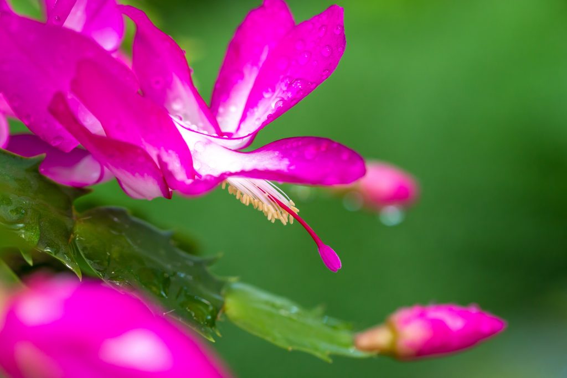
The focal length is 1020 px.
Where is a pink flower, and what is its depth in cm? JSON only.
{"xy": [429, 331], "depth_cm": 20.6}
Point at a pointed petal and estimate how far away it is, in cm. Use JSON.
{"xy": [274, 162], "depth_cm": 16.4}
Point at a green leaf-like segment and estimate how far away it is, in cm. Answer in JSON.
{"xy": [288, 323], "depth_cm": 20.2}
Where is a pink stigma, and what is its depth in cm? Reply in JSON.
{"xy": [321, 246], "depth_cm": 17.2}
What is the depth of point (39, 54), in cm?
15.8
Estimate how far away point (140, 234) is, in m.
0.186
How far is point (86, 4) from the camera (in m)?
0.183
